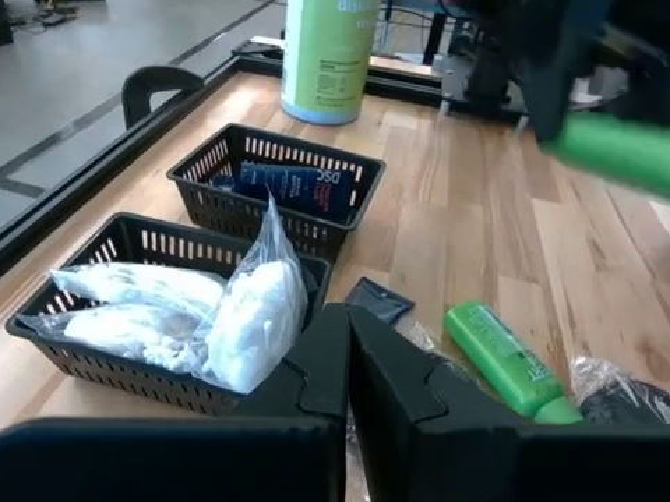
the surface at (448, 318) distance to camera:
32 cm.
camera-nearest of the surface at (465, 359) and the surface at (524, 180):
The surface at (465, 359).
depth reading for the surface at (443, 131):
60 cm.
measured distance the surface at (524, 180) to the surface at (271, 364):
42 cm.
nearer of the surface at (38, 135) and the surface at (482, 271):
The surface at (482, 271).
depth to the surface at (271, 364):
22 cm.
